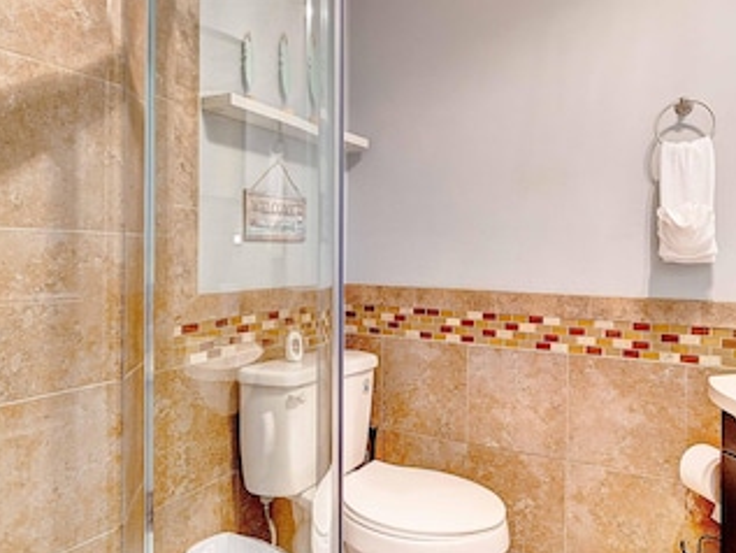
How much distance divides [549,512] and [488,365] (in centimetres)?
48

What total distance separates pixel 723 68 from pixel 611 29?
340mm

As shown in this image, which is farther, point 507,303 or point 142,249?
point 507,303

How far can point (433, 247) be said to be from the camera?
1.82 metres

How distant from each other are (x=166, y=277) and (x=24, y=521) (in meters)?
0.48

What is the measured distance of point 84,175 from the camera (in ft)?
3.64

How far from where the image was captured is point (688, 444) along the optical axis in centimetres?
134

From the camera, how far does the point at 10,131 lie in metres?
0.99

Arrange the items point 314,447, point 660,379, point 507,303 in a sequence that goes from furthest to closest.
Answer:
point 507,303
point 660,379
point 314,447

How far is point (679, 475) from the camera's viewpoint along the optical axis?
1.36 meters

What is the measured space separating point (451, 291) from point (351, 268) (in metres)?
0.43

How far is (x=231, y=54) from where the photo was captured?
1.15 m

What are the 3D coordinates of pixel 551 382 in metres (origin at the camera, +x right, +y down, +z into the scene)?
(0.59, 0.33, 1.57)

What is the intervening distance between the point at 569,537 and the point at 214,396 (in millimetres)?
1134

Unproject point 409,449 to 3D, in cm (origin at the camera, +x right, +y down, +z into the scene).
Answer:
(17, 60, 186)

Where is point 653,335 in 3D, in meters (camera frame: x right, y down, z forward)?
(0.83, 0.17, 1.40)

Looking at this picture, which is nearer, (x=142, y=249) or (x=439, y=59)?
(x=142, y=249)

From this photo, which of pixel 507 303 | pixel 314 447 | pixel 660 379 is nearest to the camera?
pixel 314 447

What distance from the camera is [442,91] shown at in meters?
1.77

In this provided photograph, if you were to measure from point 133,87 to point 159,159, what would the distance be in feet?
0.51

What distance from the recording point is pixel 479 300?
171cm

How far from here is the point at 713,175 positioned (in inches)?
50.6

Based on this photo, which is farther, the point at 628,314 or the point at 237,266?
the point at 628,314
